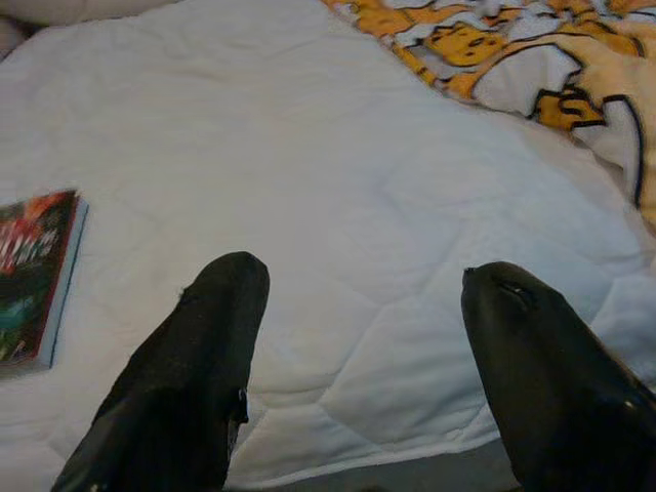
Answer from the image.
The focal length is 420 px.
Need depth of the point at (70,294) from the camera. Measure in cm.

38.2 centimetres

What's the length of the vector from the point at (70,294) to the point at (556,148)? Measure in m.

0.492 metres

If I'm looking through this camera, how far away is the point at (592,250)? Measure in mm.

354 millimetres

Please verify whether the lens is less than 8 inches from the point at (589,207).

nope

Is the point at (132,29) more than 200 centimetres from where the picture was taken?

nope

